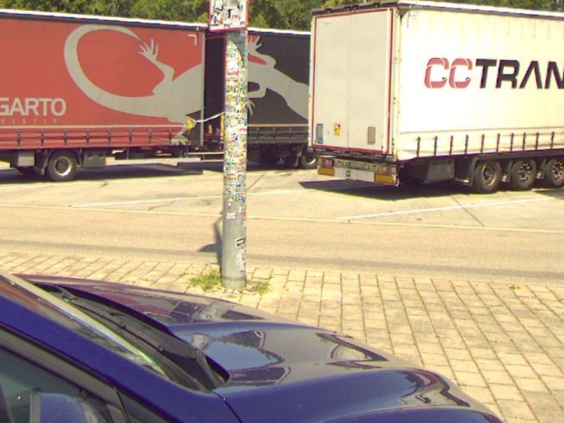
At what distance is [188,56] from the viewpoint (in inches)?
807

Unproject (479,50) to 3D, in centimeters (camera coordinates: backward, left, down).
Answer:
(-1804, -426, -346)

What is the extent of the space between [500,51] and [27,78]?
36.0 feet

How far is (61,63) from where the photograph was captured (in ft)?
59.3

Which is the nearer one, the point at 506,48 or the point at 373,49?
the point at 373,49

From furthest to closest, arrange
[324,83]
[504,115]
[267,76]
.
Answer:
1. [267,76]
2. [504,115]
3. [324,83]

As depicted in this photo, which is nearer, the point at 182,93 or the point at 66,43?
the point at 66,43

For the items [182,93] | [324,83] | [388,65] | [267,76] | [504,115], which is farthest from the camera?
[267,76]

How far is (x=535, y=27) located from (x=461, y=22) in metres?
2.64

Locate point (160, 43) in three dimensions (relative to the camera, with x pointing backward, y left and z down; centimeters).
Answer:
(-1990, 321, -425)

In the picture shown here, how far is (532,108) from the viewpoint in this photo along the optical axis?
19.5 meters

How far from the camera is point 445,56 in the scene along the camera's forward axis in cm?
1735

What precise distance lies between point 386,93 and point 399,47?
37.2 inches

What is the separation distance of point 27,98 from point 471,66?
33.5ft

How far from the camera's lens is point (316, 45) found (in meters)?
17.8

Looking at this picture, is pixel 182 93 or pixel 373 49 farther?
pixel 182 93

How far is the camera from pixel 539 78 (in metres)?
19.6

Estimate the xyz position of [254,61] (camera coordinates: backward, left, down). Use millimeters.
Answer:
(-22034, 816, -4108)

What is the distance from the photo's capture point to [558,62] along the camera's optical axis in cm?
1999

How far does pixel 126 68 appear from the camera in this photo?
63.6 feet

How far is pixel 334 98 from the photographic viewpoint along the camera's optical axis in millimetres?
17555

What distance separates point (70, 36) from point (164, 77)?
2.92m

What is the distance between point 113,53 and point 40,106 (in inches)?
94.5
